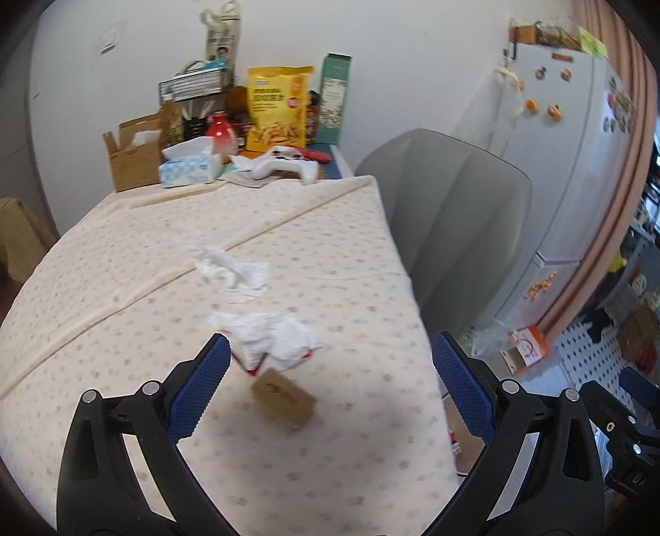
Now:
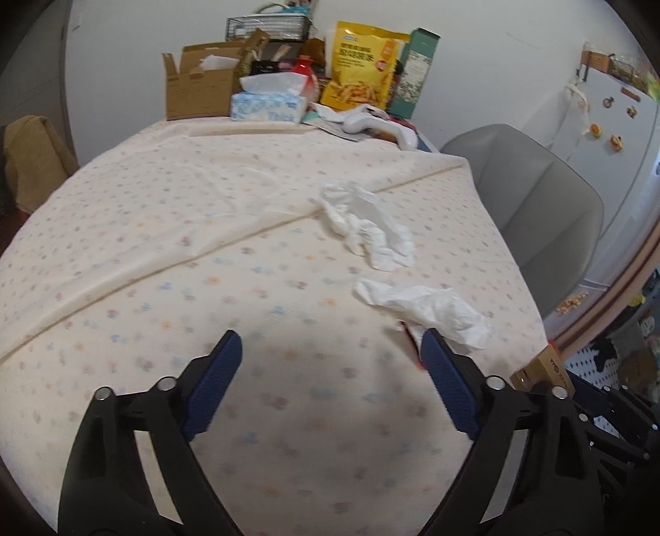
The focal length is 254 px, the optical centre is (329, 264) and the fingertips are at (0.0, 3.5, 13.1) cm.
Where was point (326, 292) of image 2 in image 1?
[192, 323]
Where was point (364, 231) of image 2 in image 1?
[220, 276]
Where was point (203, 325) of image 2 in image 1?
[124, 350]
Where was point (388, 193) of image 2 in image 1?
[268, 234]
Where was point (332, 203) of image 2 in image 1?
[199, 259]
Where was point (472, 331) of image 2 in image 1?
[283, 346]
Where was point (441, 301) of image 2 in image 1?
[261, 324]
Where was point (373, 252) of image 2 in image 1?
[225, 291]
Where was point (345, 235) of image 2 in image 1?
[209, 281]
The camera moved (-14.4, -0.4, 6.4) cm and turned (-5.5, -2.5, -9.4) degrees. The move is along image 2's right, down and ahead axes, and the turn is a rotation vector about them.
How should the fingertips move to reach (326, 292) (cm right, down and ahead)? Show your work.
Match in image 1: (192, 323)
Lens distortion: too large to triangulate
Depth by eye ≈ 19.3 cm
Right of the camera = (x - centre x) · depth / focal length = (326 - 329) · 19.3 / 254 = -0.2 cm
Down from the camera = (y - centre y) · depth / focal length = (292 - 264) · 19.3 / 254 = 2.1 cm
From the fingertips = (right, down, depth) - fingertips = (-0.2, 2.1, 19.3) - (0.0, 3.5, 13.1) = (-0.2, -1.4, 6.2) cm
Between the fingers? no
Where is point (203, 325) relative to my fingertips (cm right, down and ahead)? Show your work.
Match in image 1: (124, 350)
Lens distortion: too large to triangulate
Depth by eye ≈ 15.3 cm
Right of the camera ≈ -8.5 cm
Down from the camera ≈ 4.2 cm
From the fingertips = (right, down, depth) - fingertips = (-8.5, 4.2, 15.3) - (0.0, 3.5, 13.1) = (-8.5, 0.7, 2.2) cm
Between the fingers? no
